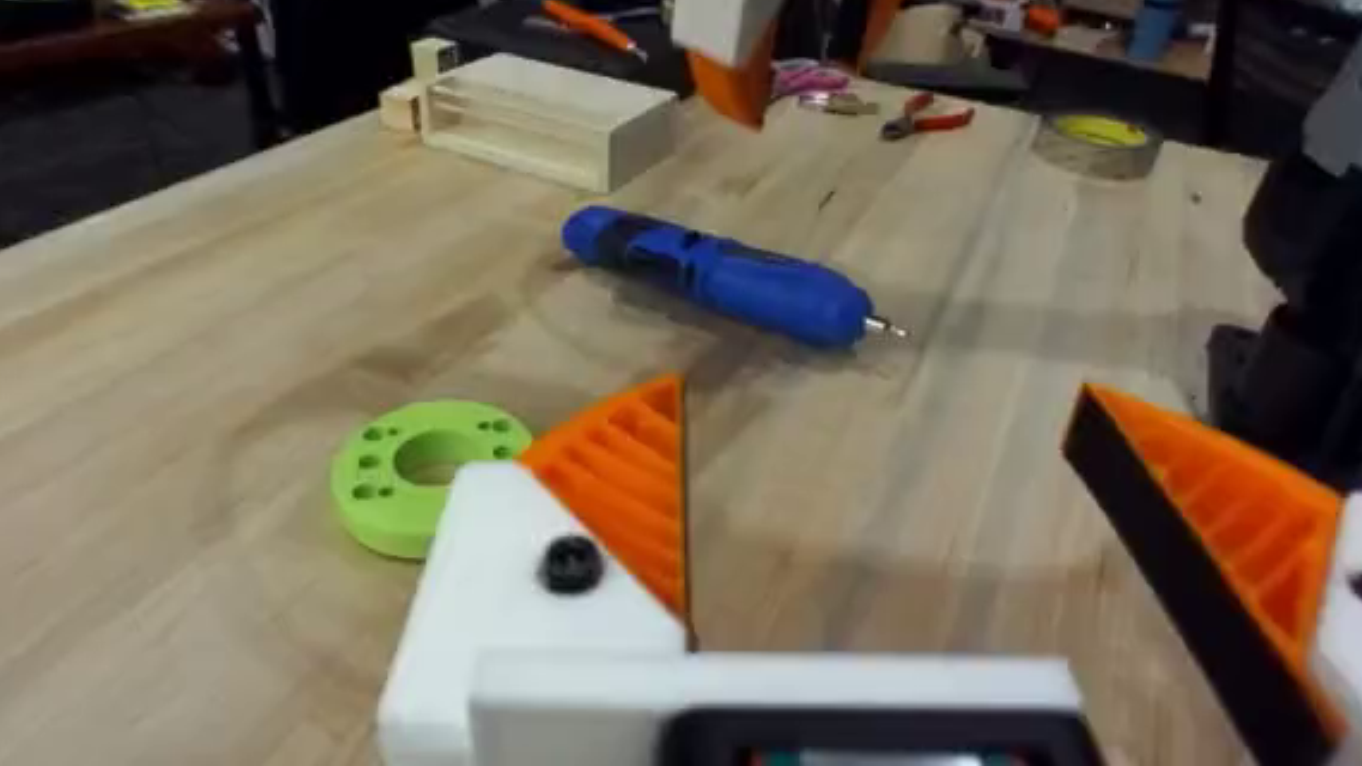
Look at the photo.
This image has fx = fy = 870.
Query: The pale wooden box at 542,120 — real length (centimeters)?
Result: Estimated 20.8 cm.
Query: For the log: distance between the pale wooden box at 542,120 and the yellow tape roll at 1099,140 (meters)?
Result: The distance is about 0.492 m.
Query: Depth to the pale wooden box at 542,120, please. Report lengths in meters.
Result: Looks like 0.699 m.
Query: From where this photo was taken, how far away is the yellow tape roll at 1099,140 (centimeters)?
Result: Approximately 77.8 cm.
